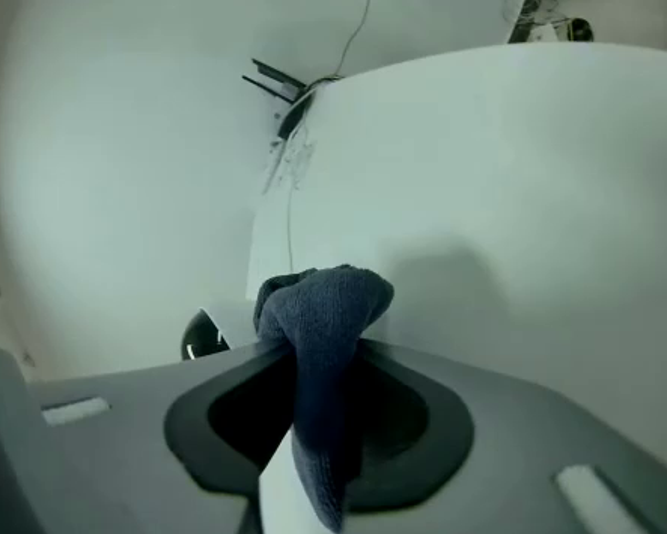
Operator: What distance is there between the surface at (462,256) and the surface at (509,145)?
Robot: 59 mm
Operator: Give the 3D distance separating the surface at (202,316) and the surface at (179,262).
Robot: 1254 mm
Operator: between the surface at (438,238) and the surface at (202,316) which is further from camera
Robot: the surface at (202,316)
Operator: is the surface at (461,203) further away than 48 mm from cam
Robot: yes
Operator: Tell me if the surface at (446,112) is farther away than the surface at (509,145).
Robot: yes
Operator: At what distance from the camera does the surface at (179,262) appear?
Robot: 1131 mm
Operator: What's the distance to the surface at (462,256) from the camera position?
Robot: 101 mm
